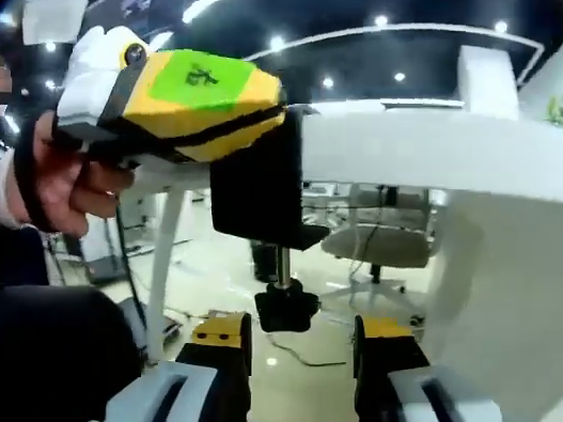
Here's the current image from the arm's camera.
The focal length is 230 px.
the white desk seen at <466, 152> depth: 1.9 in.
depth of the surface at <295, 276>: 62.9 in.
range the white desk seen at <466, 152> to the threaded screw seen at <284, 266>: 4.0 in.
the black fixed fixture seen at <260, 187> distance from lens: 3.5 in.
measured depth of the surface at <205, 123>: 2.6 in.
the black fixed fixture seen at <260, 187> to the surface at <299, 163> dist: 0.7 in.
